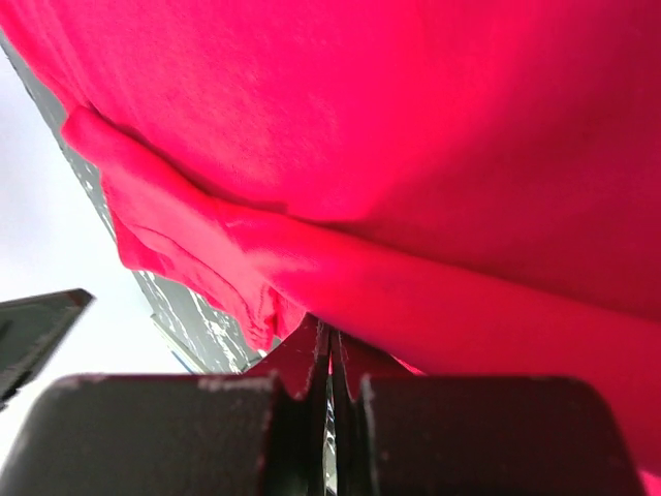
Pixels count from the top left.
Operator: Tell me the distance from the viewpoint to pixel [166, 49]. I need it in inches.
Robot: ~6 in
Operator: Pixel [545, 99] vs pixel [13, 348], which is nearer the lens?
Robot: pixel [545, 99]
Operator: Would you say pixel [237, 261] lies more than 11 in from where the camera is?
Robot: no
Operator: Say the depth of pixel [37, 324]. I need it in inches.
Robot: ~10 in
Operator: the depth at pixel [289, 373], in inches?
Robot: ~3 in
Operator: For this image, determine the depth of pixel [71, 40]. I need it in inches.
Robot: ~8 in
